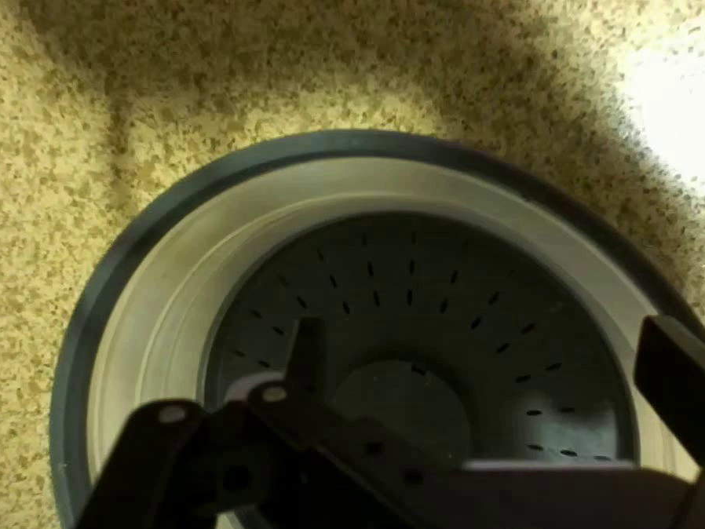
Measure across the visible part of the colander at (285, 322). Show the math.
True span ≈ 23.2 cm
Edge pixels: (65, 342), (672, 289)
Span in pixels = sqrt((672 - 65)^2 + (342 - 289)^2) = 609 px
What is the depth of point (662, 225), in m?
0.255
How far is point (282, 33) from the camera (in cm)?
28.3
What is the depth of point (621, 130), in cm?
25.3
